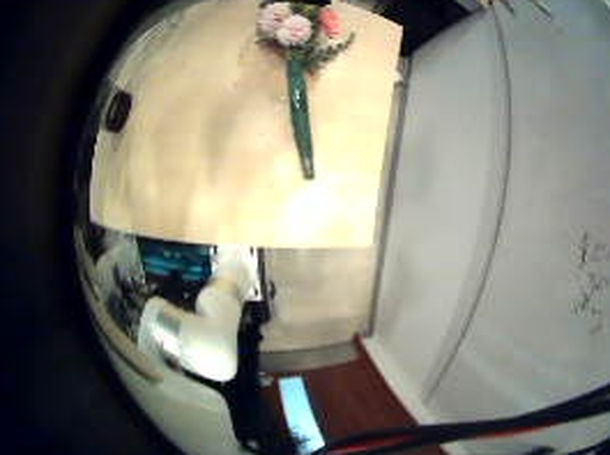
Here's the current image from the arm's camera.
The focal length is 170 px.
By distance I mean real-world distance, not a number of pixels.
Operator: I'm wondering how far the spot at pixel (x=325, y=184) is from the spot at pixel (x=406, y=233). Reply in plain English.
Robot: approx 31 in
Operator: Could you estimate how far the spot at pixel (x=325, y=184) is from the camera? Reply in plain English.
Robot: Approximately 17 in.
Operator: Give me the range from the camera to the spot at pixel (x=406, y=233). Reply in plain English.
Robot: Maybe 37 in.
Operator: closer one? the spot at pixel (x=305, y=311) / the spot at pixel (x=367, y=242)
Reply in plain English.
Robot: The closer one is the spot at pixel (x=367, y=242).
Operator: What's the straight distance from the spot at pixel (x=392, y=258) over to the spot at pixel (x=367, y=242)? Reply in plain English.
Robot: About 30 in, straight-line.
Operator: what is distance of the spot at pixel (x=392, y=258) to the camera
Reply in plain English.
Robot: About 43 in from the camera.
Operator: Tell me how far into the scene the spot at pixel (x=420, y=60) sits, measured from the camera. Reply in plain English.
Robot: That's 28 in.
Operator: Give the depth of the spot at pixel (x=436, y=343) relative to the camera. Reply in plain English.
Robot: It's about 25 in away.
